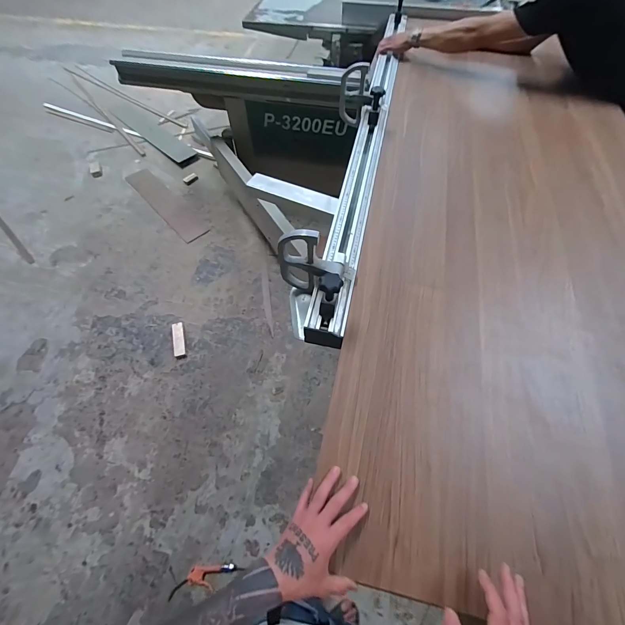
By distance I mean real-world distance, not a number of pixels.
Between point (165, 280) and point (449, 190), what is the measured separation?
1.544 meters

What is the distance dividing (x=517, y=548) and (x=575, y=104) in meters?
1.324

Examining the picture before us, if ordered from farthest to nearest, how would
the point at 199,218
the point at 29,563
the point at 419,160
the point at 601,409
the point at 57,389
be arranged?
the point at 199,218 → the point at 57,389 → the point at 29,563 → the point at 419,160 → the point at 601,409

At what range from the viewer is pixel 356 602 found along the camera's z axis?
1.102 metres

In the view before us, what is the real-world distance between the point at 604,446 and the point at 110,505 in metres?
1.559

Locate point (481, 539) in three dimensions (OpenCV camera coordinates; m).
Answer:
(0.257, 0.346, 0.481)

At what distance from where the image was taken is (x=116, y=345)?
1.582 meters

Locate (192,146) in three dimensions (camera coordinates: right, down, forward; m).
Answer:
(-0.918, -1.261, 2.407)

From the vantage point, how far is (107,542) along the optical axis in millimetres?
1150

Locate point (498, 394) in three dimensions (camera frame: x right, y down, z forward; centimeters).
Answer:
(34.9, 15.5, 59.3)

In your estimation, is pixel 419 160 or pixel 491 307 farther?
pixel 419 160

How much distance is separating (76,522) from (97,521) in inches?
2.71

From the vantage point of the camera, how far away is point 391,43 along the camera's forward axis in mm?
1249

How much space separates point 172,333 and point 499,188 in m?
1.522

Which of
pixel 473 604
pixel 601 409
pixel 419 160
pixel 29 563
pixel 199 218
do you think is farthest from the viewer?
pixel 199 218

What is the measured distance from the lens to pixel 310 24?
5.229 feet

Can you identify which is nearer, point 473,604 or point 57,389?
point 473,604

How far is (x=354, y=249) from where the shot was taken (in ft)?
2.537

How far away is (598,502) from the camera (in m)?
0.502

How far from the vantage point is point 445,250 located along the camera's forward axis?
0.769 meters

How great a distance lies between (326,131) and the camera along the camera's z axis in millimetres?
1659

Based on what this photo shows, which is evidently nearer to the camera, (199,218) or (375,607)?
(375,607)

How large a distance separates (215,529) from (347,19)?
2326mm
